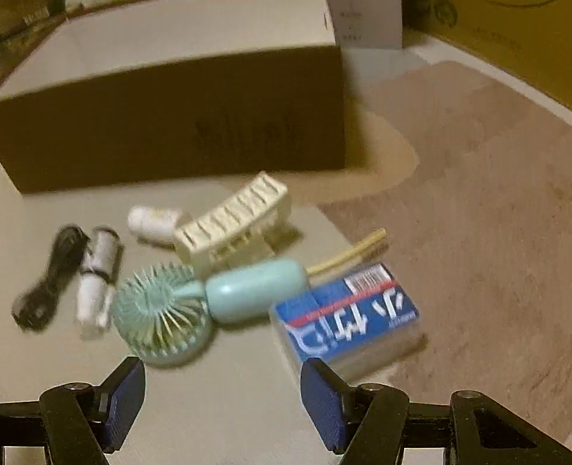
(1) Which object has the greater depth, the spot at pixel (60,406) or the spot at pixel (327,175)?
[A] the spot at pixel (327,175)
[B] the spot at pixel (60,406)
Solution: [A] the spot at pixel (327,175)
(2) Give me the range from the camera to the spot at pixel (122,233).
[A] 760mm
[B] 364mm
[C] 174mm
Solution: [B] 364mm
(3) How much is the distance from the spot at pixel (327,175) to the spot at pixel (12,433)?
[A] 341mm
[B] 607mm
[C] 1928mm
[D] 1082mm
Solution: [A] 341mm
